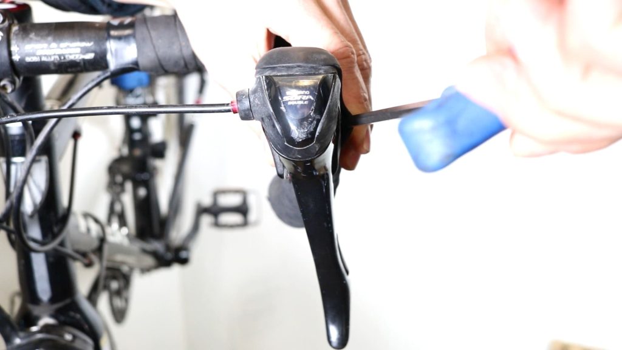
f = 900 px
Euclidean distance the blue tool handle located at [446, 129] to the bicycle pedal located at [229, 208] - 1.02 meters
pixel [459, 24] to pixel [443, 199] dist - 0.30 meters
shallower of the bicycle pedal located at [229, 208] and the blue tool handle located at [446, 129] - the blue tool handle
